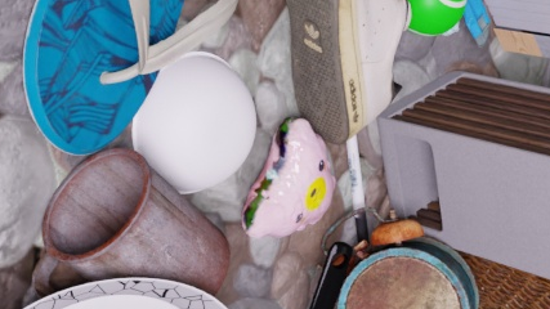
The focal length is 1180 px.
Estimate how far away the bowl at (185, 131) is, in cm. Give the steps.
Edge pixels: (150, 167), (240, 77)
Actual span ~ 9.6 cm
Span in pixels = sqrt((240 - 150)**2 + (167 - 77)**2) = 127 px
Distance from the camera = focal length * actual span / span in pixels = 1180 * 9.6 / 127 = 89.2 cm
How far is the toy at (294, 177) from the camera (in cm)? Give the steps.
Edge pixels: (306, 119), (253, 238)
Actual span ~ 10.6 cm
Span in pixels = sqrt((306 - 253)**2 + (238 - 119)**2) = 130 px
Distance from the camera = focal length * actual span / span in pixels = 1180 * 10.6 / 130 = 96.2 cm
